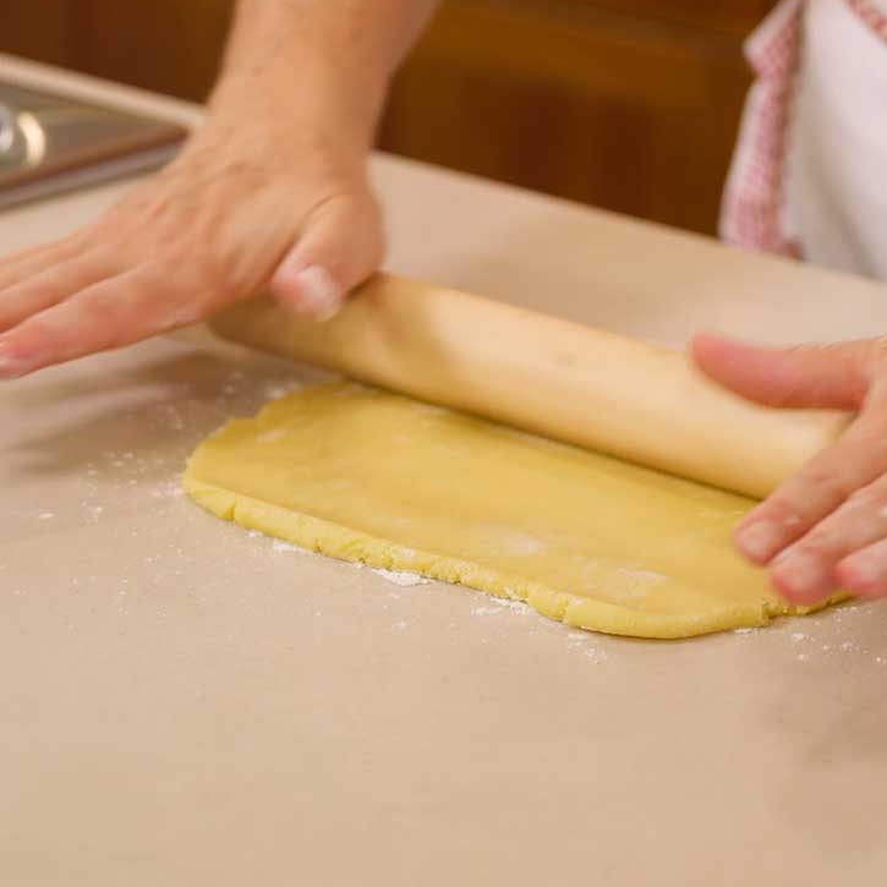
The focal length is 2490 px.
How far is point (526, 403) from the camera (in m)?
0.937
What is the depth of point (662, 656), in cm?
82.7
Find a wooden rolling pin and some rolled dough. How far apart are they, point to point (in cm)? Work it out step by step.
Wooden rolling pin: pixel (601, 400), depth ≈ 92.0 cm
Rolled dough: pixel (487, 510), depth ≈ 89.6 cm
Offset in the image plane ≈ 5.7 cm
Depth offset = 92.0 - 89.6 = 2.4 cm
Total distance = √(offset in the image plane² + depth offset²) = √(5.7² + 2.4²) = 6.2 cm
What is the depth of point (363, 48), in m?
1.088
